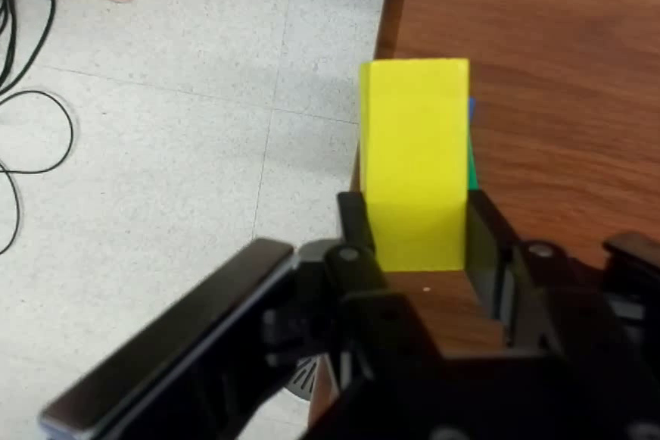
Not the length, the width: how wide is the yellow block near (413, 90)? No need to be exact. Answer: Approximately 0.03 m.
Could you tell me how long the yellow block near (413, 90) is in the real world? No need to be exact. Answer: Approximately 0.06 m.
